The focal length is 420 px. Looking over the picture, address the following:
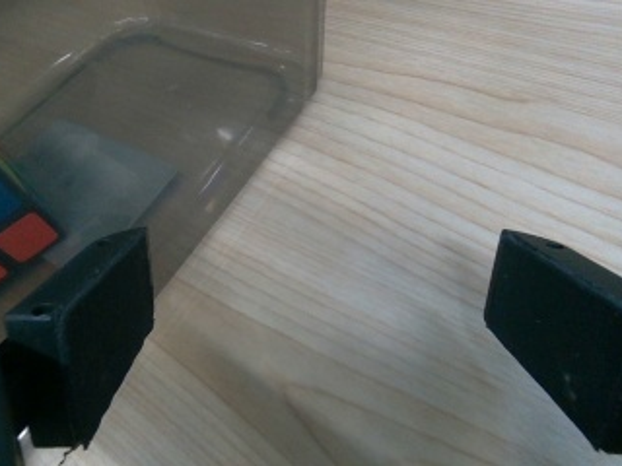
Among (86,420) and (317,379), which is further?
(317,379)

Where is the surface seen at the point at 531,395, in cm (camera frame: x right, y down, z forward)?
(5.3, 3.9, 10.5)

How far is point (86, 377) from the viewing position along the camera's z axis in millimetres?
65

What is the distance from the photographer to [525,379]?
0.11m

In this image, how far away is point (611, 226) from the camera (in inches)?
5.03

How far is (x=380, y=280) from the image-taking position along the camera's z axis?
124mm

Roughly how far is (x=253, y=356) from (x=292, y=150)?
0.248 ft

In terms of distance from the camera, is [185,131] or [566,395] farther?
[185,131]

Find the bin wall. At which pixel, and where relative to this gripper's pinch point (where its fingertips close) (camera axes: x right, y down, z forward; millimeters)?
(158, 125), offset (-62, -53, 55)

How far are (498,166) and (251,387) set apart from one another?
104mm

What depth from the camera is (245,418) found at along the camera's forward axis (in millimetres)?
106

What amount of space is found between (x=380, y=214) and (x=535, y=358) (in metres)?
0.06

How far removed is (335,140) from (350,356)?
79 mm

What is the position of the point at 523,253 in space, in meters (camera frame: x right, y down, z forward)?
(0.041, 0.004, 0.086)

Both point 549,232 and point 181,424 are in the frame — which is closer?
point 181,424

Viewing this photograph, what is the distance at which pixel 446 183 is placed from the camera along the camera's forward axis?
14.1cm

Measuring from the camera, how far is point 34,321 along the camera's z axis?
57mm

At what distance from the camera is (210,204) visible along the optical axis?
143 mm
